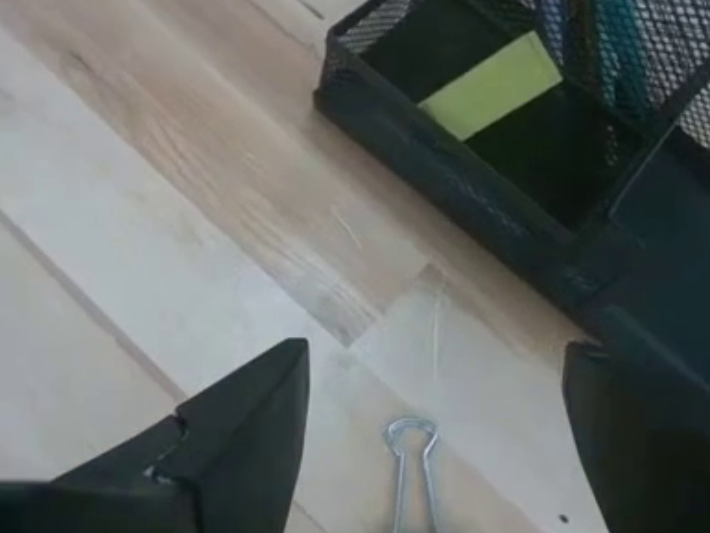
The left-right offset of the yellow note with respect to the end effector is 35 millimeters right.
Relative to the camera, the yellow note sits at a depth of 210 millimeters.
